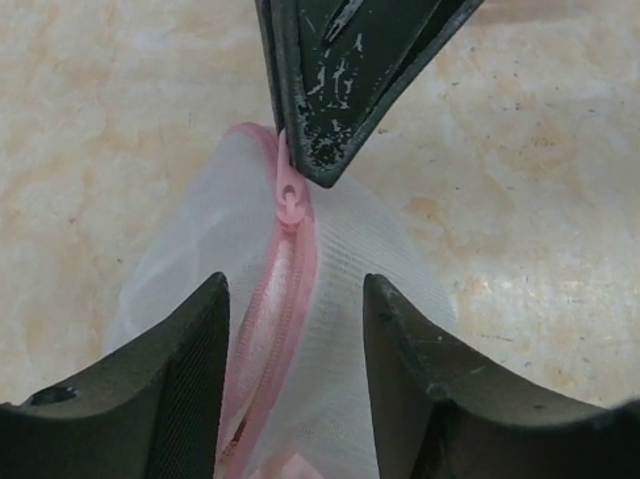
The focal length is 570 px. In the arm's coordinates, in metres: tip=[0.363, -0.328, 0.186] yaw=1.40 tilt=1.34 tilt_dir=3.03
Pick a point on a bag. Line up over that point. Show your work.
Bag: at (289, 235)
Where the gripper would land: (299, 292)
Offset right in the picture ≈ -0.001 m
Offset up in the picture ≈ 0.014 m
Picture right, in the arm's axes = (cos(yaw), sin(yaw)) = (cos(1.40), sin(1.40)) = (0.170, 0.985)
Picture up, in the arm's axes = (-sin(yaw), cos(yaw)) = (-0.985, 0.170)
Move = offset right × picture right + offset up × picture up = -0.001 × (0.170, 0.985) + 0.014 × (-0.985, 0.170) = (-0.014, 0.001) m
New position = tip + move = (0.363, -0.328) + (-0.014, 0.001) = (0.349, -0.327) m
Distance to move = √((-0.014)² + 0.001²) = 0.014 m
Lined up before the move (within 0.02 m)? 0.014 < 0.02, so yes
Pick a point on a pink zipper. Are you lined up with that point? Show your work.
Pink zipper: at (270, 332)
Where the gripper would land: (299, 292)
Offset right in the picture ≈ -0.009 m
Offset up in the picture ≈ -0.011 m
Picture right, in the arm's axes = (cos(yaw), sin(yaw)) = (cos(1.40), sin(1.40)) = (0.170, 0.985)
Picture up, in the arm's axes = (-sin(yaw), cos(yaw)) = (-0.985, 0.170)
Move = offset right × picture right + offset up × picture up = -0.009 × (0.170, 0.985) + (-0.011) × (-0.985, 0.170) = (0.009, -0.011) m
New position = tip + move = (0.363, -0.328) + (0.009, -0.011) = (0.372, -0.339) m
Distance to move = √(0.009² + (-0.011)²) = 0.014 m
Lined up (within 0.02 m)? 0.014 < 0.02, so yes
